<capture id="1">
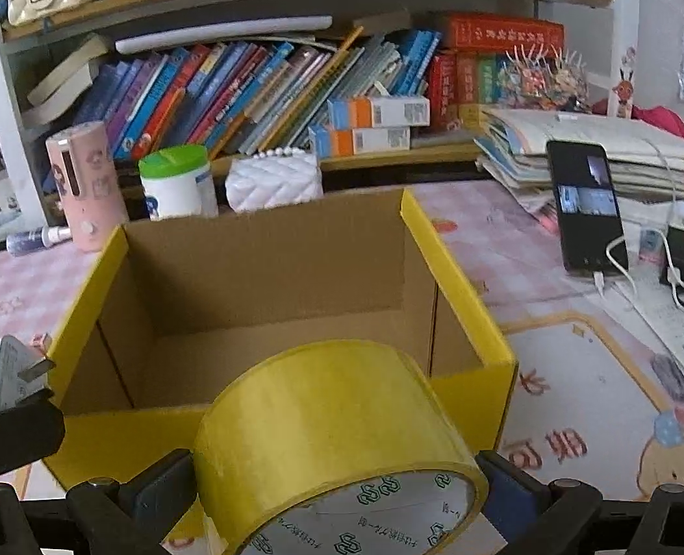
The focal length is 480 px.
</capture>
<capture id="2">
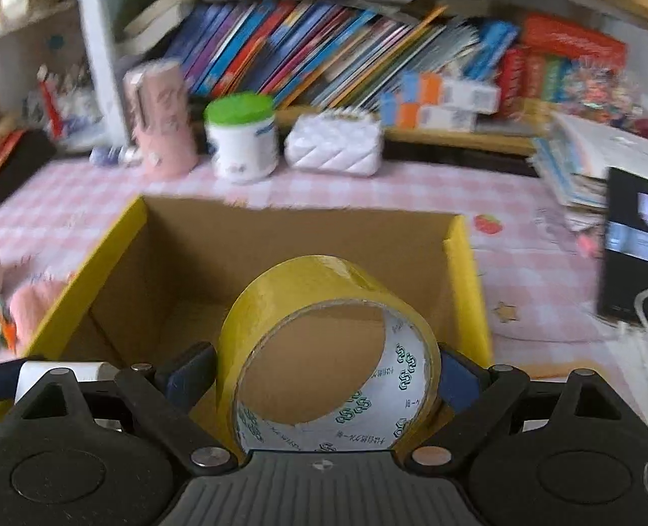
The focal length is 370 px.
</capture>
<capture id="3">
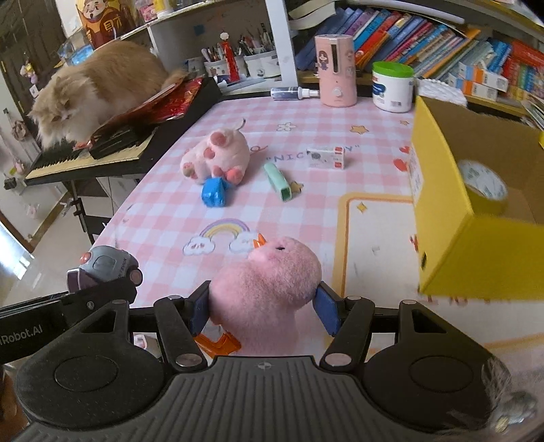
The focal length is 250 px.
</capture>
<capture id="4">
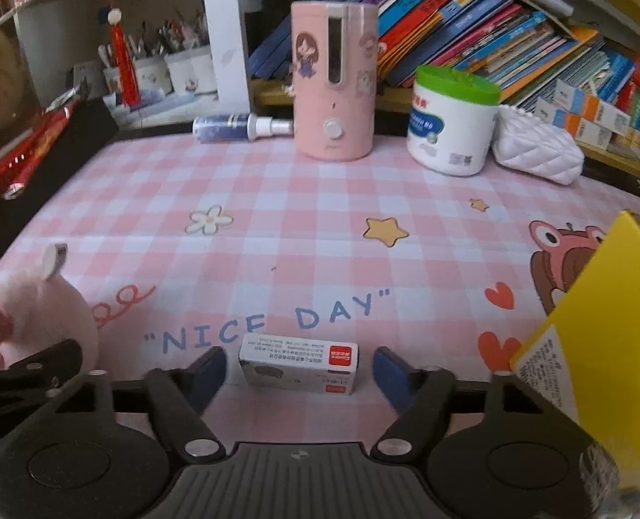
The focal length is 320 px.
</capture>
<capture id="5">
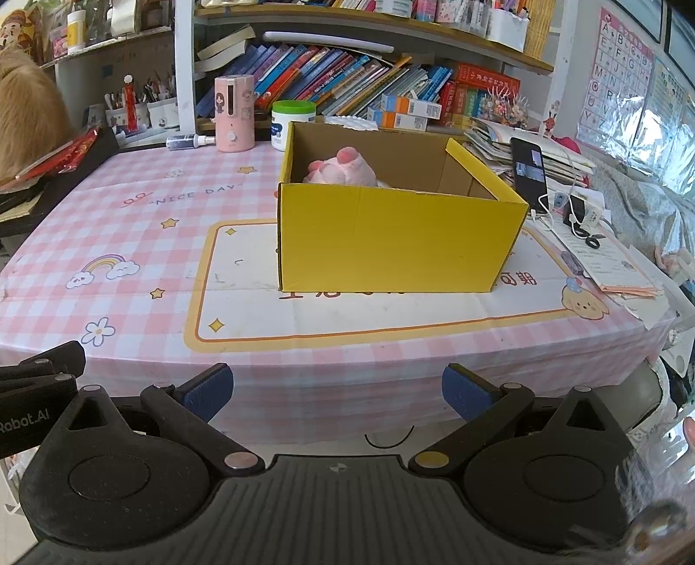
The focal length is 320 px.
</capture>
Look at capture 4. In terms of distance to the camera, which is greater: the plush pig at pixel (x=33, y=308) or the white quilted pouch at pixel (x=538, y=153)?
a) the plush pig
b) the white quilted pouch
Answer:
b
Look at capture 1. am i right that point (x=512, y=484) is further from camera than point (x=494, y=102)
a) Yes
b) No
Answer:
b
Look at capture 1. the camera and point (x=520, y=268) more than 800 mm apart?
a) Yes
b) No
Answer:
b
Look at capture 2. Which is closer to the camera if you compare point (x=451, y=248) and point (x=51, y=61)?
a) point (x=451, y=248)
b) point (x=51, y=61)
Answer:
a
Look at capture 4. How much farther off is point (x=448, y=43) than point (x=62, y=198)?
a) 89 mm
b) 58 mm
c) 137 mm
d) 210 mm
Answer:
b
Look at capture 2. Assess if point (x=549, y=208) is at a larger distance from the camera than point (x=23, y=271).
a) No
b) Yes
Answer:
b
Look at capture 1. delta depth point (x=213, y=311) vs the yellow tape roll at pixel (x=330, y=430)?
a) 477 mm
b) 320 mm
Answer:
b
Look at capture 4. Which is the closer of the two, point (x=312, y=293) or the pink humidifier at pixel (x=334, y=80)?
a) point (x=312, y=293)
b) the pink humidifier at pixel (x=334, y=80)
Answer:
a
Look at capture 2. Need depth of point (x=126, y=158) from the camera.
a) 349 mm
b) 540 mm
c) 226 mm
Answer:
b
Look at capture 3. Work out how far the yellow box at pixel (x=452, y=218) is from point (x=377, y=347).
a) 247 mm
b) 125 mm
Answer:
b
